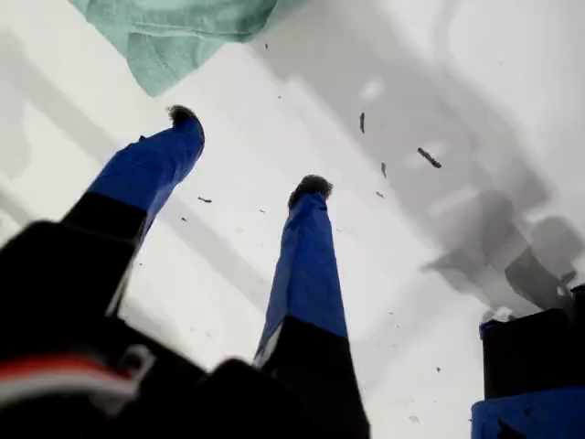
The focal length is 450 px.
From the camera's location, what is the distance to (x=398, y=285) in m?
0.294

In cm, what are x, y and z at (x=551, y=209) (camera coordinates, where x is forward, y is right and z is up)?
(22.7, 13.1, 0.5)

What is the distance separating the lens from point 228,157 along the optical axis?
0.281 m

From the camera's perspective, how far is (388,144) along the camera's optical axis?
0.238 m

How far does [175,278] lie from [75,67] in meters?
0.178

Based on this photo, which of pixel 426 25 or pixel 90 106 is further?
pixel 90 106

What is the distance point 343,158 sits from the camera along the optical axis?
0.829ft

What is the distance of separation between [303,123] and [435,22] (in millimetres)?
83

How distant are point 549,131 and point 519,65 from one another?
34mm

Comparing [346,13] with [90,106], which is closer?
[346,13]

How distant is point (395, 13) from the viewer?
0.199 m

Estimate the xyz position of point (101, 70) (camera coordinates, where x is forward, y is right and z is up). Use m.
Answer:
(0.277, -0.116, 0.091)

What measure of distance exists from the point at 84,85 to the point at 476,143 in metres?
0.237

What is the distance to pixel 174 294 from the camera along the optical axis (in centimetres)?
39.2

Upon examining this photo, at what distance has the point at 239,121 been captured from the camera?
10.33 inches

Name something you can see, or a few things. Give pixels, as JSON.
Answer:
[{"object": "tshirt", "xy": [174, 32]}]

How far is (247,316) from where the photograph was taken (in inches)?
14.74

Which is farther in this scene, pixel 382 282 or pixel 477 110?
pixel 382 282
